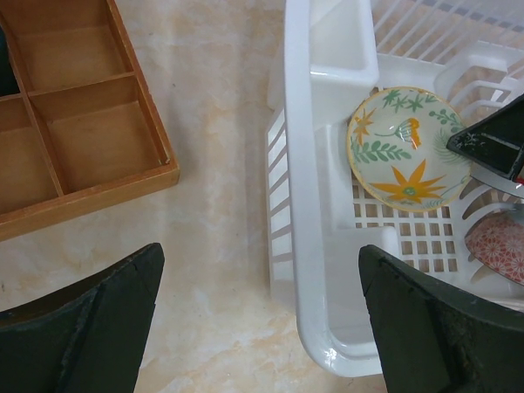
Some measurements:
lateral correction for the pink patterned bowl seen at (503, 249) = 0.229m to the right
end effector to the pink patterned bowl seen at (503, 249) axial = 0.097m
